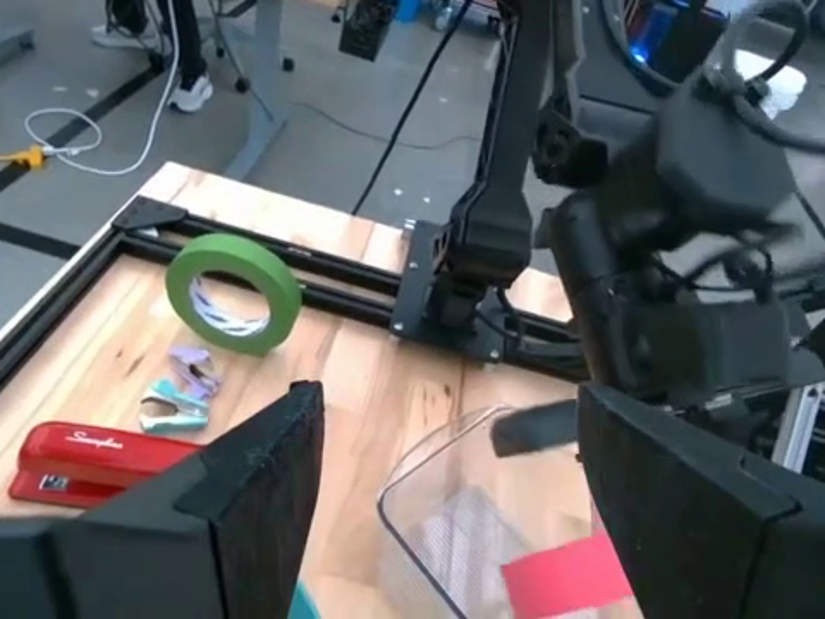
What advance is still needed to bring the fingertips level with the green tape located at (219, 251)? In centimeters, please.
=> Roughly 36.2 cm.
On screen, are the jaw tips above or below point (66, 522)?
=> Above.
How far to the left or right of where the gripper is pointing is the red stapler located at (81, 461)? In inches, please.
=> Left 9.2 in.
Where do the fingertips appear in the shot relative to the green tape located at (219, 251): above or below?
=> Below.
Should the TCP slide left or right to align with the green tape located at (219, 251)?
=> Left.
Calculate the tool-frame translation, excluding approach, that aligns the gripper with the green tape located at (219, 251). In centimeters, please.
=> Left 16.9 cm, then down 5.5 cm.
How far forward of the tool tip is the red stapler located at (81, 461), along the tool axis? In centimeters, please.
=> Roughly 22.6 cm.
